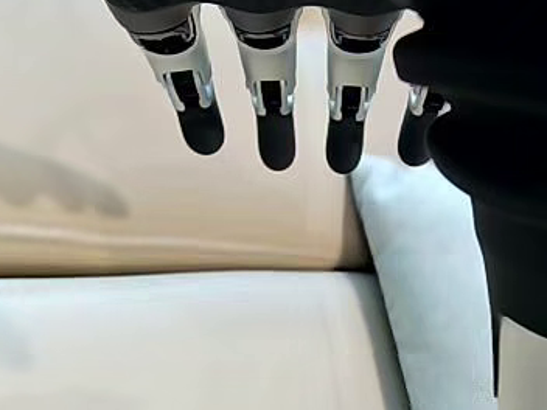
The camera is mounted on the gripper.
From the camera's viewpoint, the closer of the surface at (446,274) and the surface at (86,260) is the surface at (86,260).
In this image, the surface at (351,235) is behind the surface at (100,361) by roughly 16 cm.
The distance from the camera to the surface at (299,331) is 36 cm.
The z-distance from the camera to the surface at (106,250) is 28 cm.
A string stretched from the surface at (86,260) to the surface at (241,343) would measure 11 cm.
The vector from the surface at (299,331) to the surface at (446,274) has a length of 13 cm.
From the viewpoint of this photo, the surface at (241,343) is 32 cm away.
